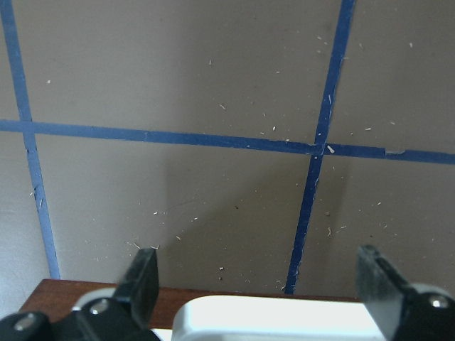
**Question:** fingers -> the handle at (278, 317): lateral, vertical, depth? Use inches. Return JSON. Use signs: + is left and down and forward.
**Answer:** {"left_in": -0.4, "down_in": 1.2, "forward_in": -0.3}

